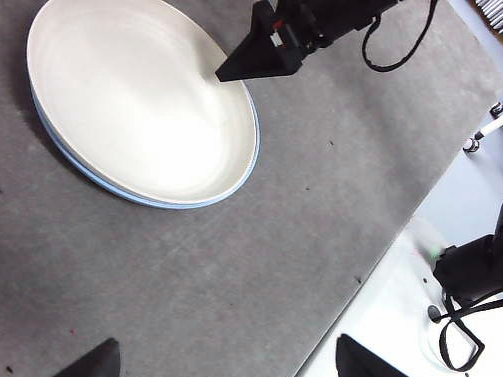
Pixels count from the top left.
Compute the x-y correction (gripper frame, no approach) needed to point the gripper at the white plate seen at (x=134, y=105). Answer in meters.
0.084 meters left, 0.043 meters up
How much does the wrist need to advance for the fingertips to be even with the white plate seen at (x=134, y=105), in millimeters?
around 307 millimeters
